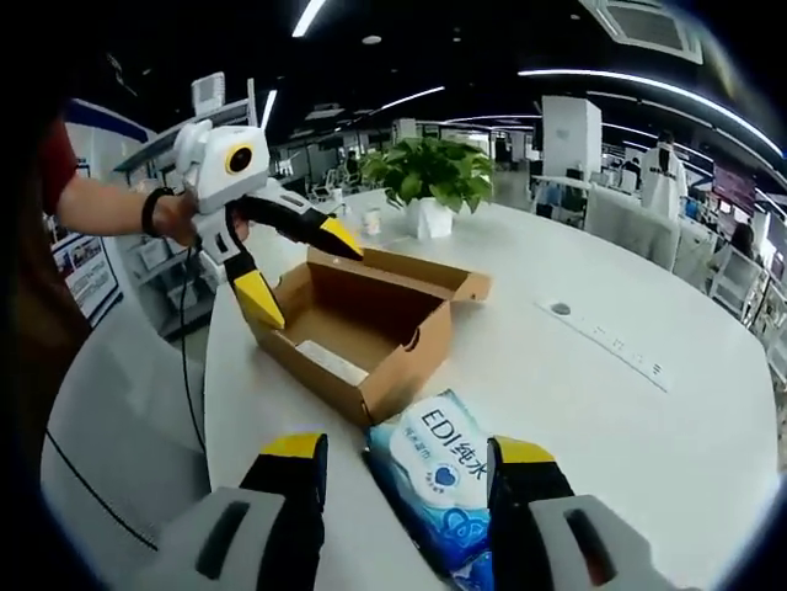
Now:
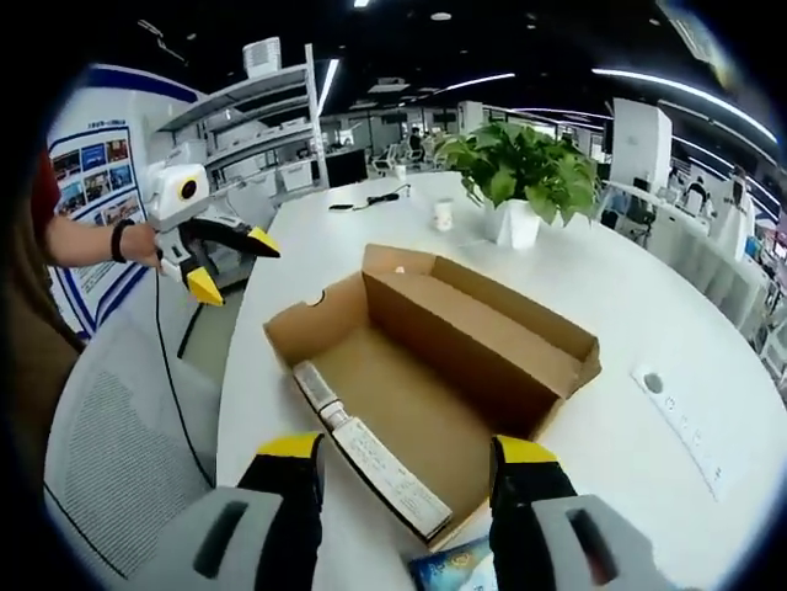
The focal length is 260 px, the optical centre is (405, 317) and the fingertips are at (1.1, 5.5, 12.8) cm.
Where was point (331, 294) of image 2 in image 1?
[286, 279]
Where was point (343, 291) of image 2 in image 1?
[295, 276]
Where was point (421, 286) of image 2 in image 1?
[350, 267]
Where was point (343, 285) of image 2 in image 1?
[294, 272]
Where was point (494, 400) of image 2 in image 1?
[406, 324]
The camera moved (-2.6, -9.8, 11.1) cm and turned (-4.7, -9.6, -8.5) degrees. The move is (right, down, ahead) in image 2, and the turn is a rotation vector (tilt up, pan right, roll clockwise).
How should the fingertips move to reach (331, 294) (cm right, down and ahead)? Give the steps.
In image 1: (286, 279)
Lens distortion: too large to triangulate
Depth by eye ~ 32.7 cm
Right of the camera ~ -9.7 cm
Down from the camera ~ -2.9 cm
Offset = (right, down, depth) - fingertips = (-9.7, -2.9, 32.7) - (1.1, 5.5, 12.8) = (-10.8, -8.4, 19.9) cm
Would closing now pinch that exact spot? no
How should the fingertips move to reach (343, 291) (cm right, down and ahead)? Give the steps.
In image 1: (295, 276)
Lens distortion: too large to triangulate
Depth by eye ~ 33.8 cm
Right of the camera ~ -8.3 cm
Down from the camera ~ -3.5 cm
Offset = (right, down, depth) - fingertips = (-8.3, -3.5, 33.8) - (1.1, 5.5, 12.8) = (-9.4, -9.0, 21.0) cm
Would closing now pinch that exact spot? no
